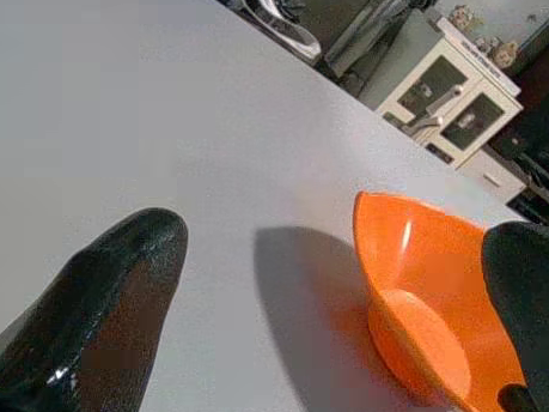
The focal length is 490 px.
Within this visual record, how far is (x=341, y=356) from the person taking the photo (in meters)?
0.27

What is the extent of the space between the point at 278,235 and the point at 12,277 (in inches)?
6.62

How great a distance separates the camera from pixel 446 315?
345 mm

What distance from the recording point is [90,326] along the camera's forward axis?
0.209 ft

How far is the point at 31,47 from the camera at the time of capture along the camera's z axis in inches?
11.43

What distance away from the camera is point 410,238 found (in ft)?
1.17

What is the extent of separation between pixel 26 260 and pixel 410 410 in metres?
0.21

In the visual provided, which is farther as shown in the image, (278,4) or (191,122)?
(278,4)

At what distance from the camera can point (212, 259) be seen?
258 mm

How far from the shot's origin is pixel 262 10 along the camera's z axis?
2.513 feet

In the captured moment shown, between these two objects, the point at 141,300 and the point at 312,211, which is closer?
the point at 141,300

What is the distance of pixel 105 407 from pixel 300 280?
23.3 centimetres

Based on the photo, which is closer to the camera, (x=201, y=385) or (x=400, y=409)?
(x=201, y=385)

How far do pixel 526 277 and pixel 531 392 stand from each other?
0.80 inches

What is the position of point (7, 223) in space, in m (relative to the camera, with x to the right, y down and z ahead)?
(-0.104, 0.007, 0.195)

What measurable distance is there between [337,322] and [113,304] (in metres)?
0.24

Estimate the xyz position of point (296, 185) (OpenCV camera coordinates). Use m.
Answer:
(0.018, -0.017, 0.390)

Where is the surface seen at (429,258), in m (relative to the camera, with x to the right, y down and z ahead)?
(0.115, 0.039, 0.356)

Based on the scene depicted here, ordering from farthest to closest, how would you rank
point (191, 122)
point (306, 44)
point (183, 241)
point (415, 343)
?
point (306, 44)
point (191, 122)
point (415, 343)
point (183, 241)

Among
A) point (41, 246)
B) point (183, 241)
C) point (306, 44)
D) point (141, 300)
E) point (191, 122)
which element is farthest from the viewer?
point (306, 44)

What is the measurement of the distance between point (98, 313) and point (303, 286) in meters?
0.23

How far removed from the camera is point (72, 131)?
0.26 metres

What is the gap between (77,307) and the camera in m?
0.07
